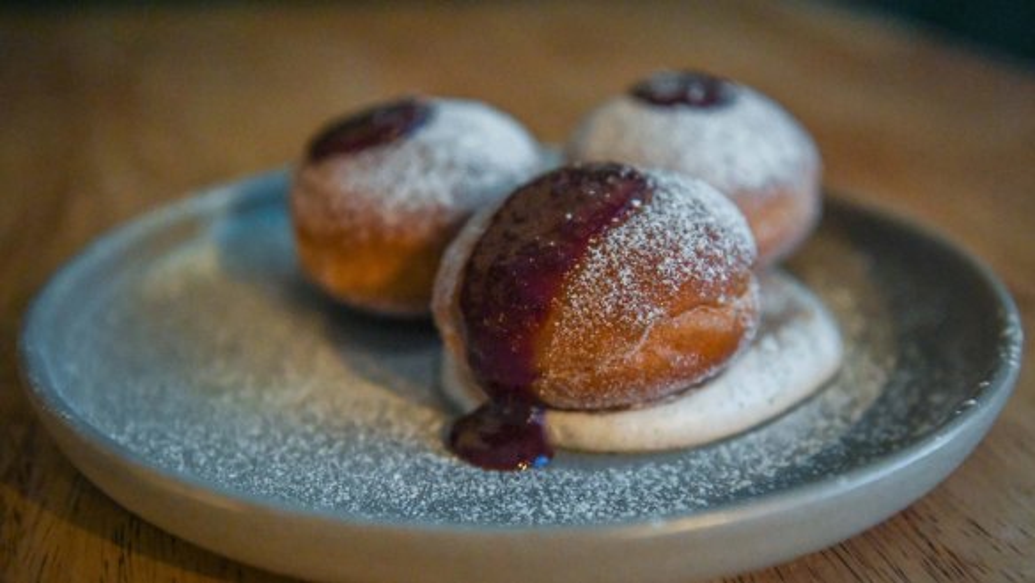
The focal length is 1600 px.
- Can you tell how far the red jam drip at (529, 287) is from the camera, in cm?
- 35.5 cm
